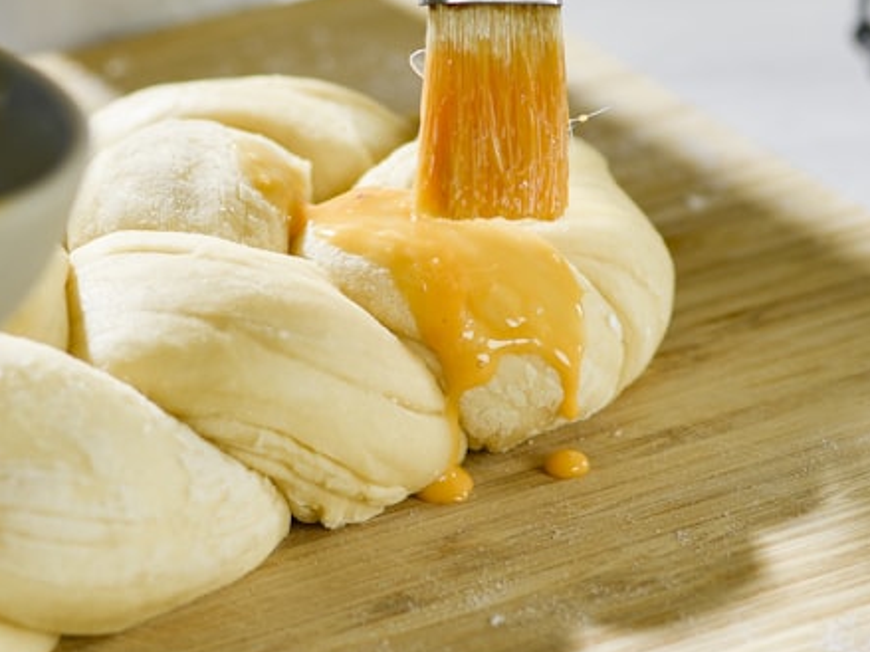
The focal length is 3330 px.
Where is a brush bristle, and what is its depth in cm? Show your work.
Location: (494, 113)
Endpoints: (492, 215), (496, 6)
Span in the image = sqrt((496 - 492)^2 + (215 - 6)^2) = 209 px
Actual span: about 4.0 cm
Depth = focal length * actual span / span in the image = 3330 * 4.0 / 209 = 63.7 cm
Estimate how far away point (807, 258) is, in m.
0.730
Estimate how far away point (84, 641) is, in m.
0.595
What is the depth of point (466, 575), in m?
0.614
